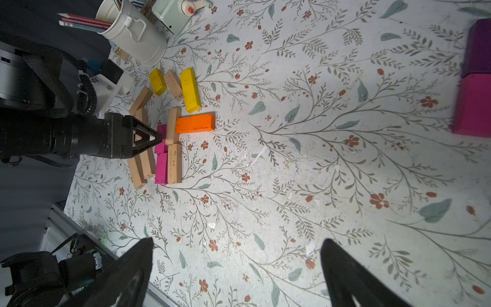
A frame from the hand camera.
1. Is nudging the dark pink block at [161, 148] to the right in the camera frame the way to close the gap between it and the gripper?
yes
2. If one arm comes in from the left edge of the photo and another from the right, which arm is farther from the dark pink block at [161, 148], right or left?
right
